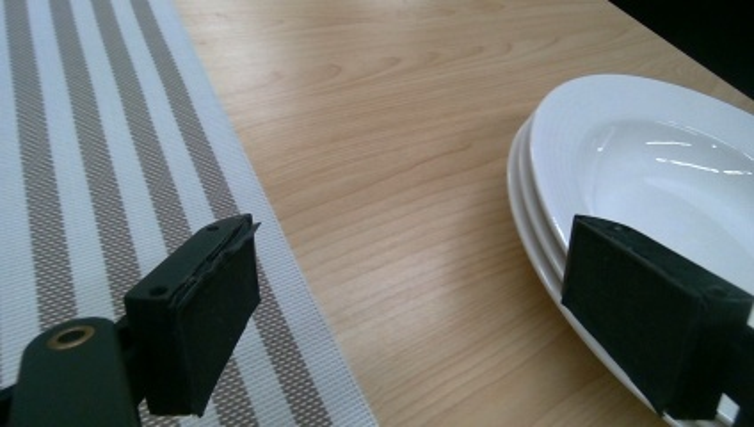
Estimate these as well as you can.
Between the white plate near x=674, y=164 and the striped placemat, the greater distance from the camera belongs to the white plate.
